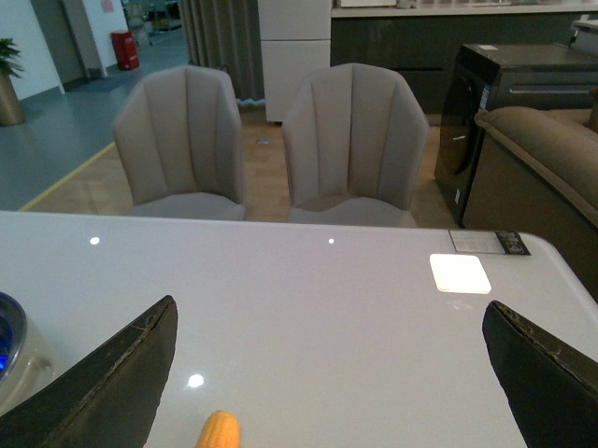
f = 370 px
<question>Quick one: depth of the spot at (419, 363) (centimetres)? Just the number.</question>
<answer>50.1</answer>
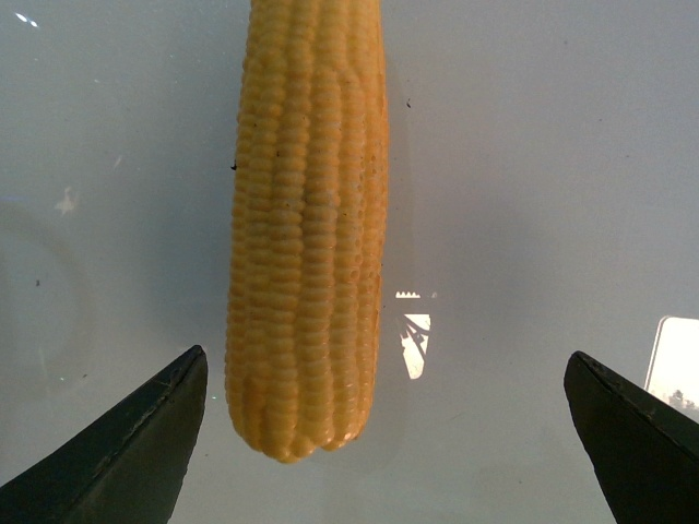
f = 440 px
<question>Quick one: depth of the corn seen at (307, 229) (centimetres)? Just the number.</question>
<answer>11.4</answer>
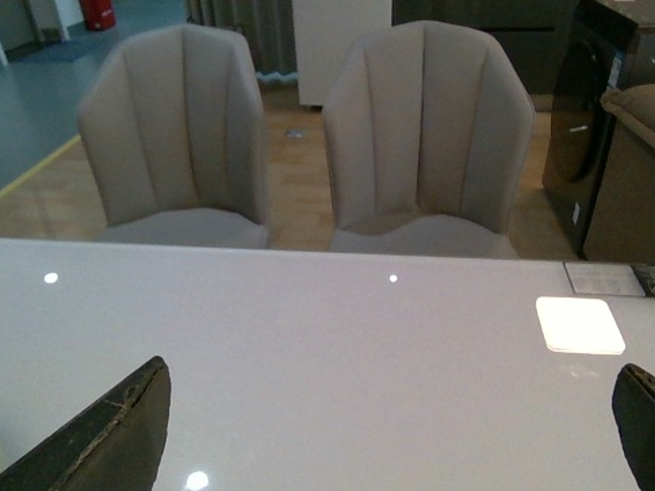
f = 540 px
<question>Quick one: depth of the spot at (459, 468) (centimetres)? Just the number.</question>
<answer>48.2</answer>
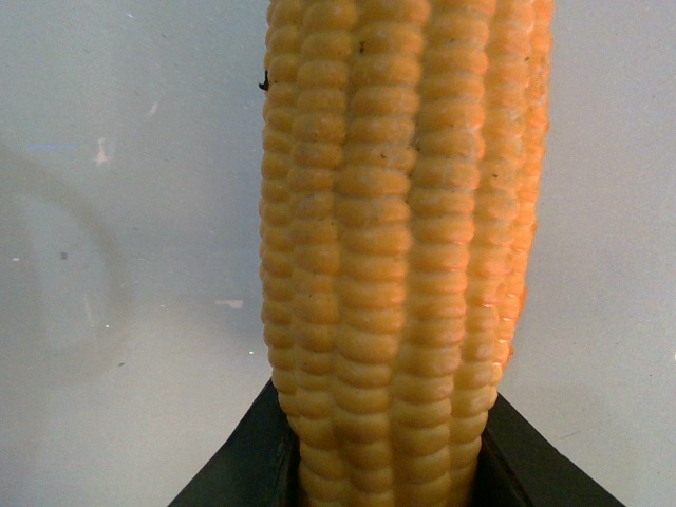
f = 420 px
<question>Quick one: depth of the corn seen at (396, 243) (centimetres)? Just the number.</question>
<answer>5.7</answer>
